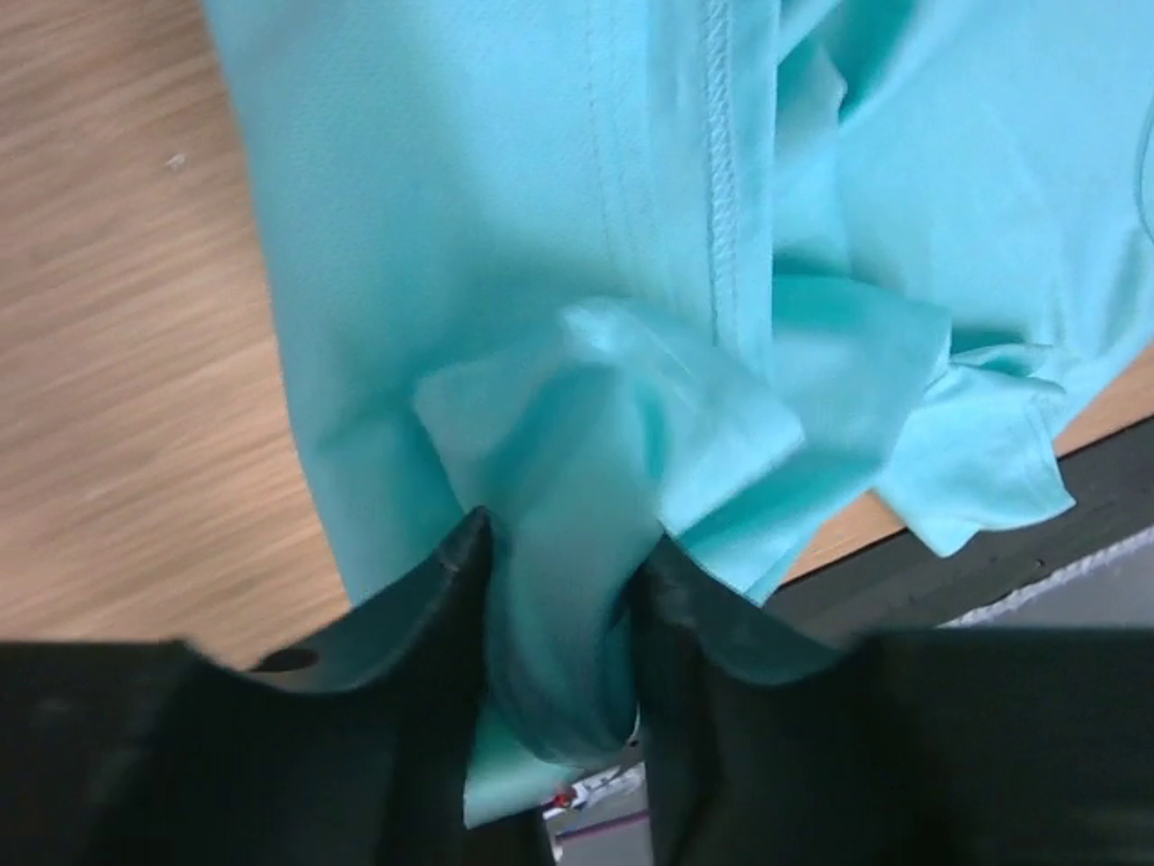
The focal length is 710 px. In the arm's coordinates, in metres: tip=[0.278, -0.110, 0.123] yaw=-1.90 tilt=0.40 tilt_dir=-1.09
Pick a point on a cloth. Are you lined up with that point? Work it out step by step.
Cloth: at (695, 269)
Where the gripper would land: (562, 523)
Offset right in the image ≈ 0.043 m
Offset up in the image ≈ 0.039 m
Image right, in the arm's axes = (cos(yaw), sin(yaw)) = (cos(-1.90), sin(-1.90)) = (-0.323, -0.946)
Image up, in the arm's axes = (-sin(yaw), cos(yaw)) = (0.946, -0.323)
Move = offset right × image right + offset up × image up = 0.043 × (-0.323, -0.946) + 0.039 × (0.946, -0.323) = (0.023, -0.053) m
Goal = tip + move = (0.278, -0.110) + (0.023, -0.053) = (0.301, -0.163) m
Distance to move = √(0.023² + (-0.053)²) = 0.058 m
Lined up (within 0.02 m)? 0.058 ≥ 0.02, so no
